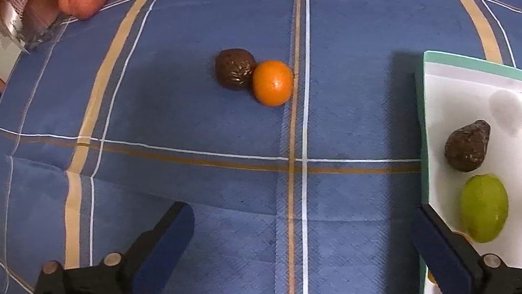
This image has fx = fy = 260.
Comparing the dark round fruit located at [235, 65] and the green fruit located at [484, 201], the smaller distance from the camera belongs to the green fruit.
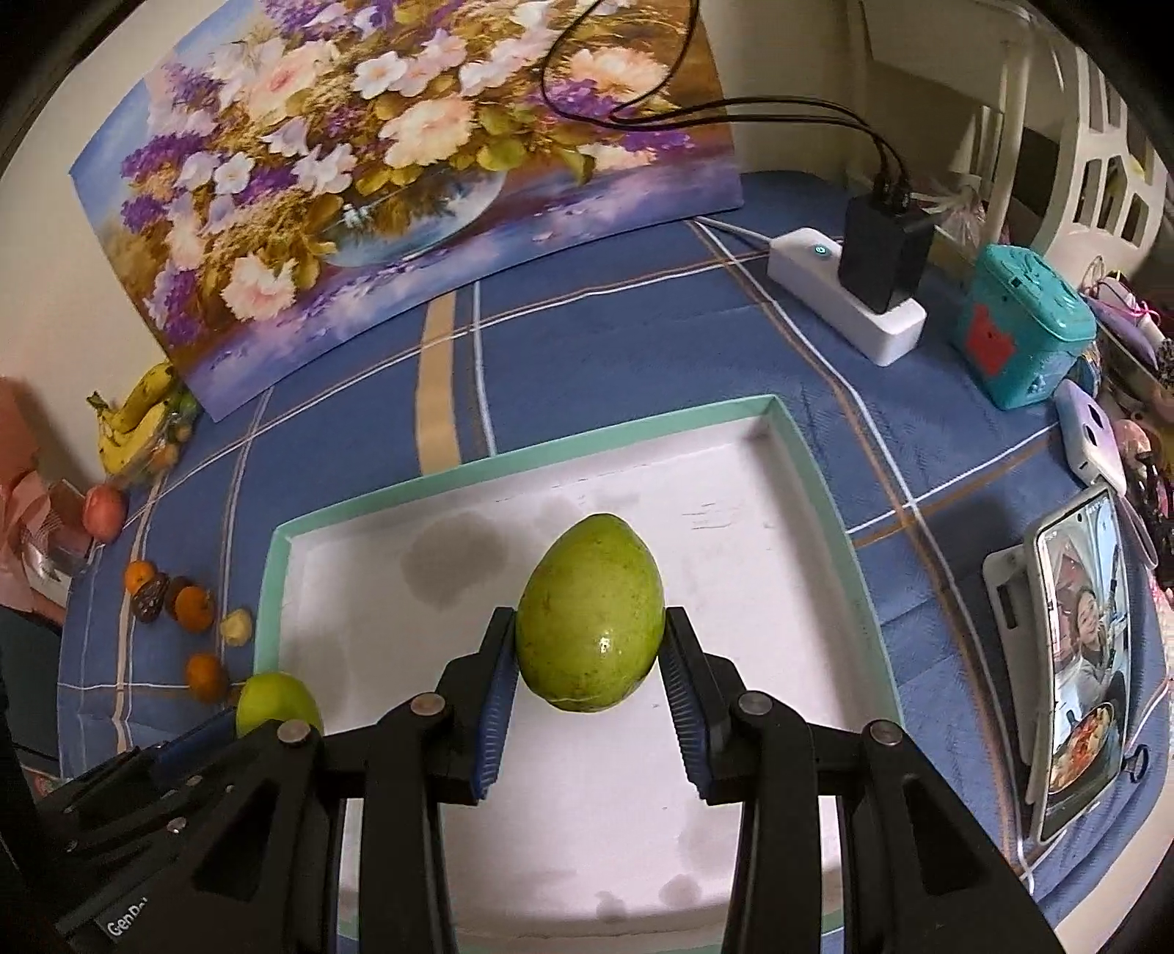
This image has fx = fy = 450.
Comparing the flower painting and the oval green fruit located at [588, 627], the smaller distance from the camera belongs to the oval green fruit.
